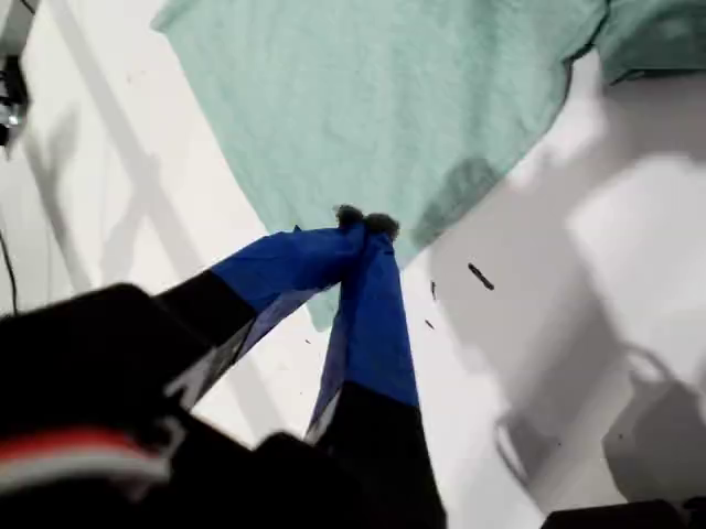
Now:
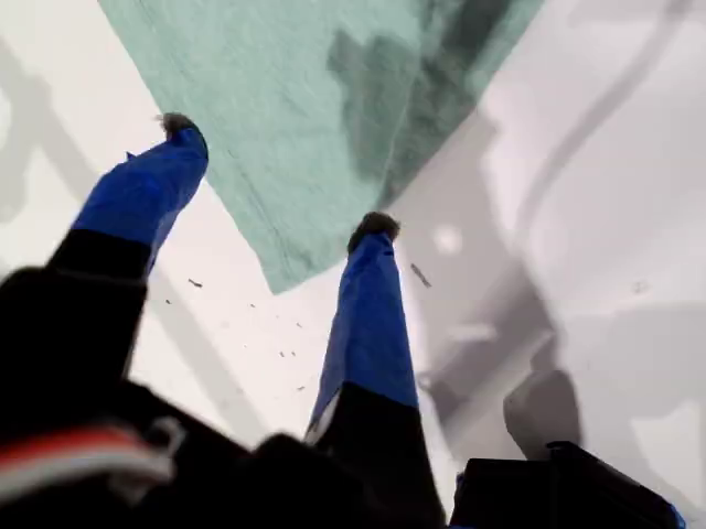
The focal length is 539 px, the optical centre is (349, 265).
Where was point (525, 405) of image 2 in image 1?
[635, 444]
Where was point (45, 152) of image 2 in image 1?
[151, 217]
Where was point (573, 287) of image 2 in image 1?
[665, 270]
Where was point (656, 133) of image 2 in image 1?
out of view
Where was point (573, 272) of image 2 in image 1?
[661, 251]
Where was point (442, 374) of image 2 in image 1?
[522, 409]
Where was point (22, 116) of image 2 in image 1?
[137, 188]
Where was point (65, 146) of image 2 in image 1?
[166, 208]
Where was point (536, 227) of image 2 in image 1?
[606, 203]
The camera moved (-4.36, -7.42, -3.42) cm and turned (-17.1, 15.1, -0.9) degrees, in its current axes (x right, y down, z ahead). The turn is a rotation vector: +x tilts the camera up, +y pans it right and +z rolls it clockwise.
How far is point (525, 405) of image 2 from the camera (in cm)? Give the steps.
Match in image 1: (635, 444)
Lens distortion: small
With the camera's turn undone = (635, 444) rotated by (17.1, -15.1, 0.9) degrees = (461, 271)
Shift in y = 271 - 405 = -134 px
Pixels from centre = 271 - 265 = 6 px
Depth = (focal length * move down - pixels from centre * move ahead) / shift = (539 * (-7.42) - 6 * (-3.42)) / (-134) = (-3999.38 - (-20.52)) / (-134) = -3978.86 / (-134) = 29.7 cm
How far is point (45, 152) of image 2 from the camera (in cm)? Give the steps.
Match in image 1: (151, 217)
Lens distortion: small
With the camera's turn undone = (151, 217) rotated by (17.1, -15.1, 0.9) degrees = (-58, 17)
Shift in y = 17 - 152 = -135 px
Pixels from centre = 17 - 265 = -248 px
Depth = (focal length * move down - pixels from centre * move ahead) / shift = (539 * (-7.42) - (-248) * (-3.42)) / (-135) = (-3999.38 - 848.16) / (-135) = -4847.54 / (-135) = 35.9 cm
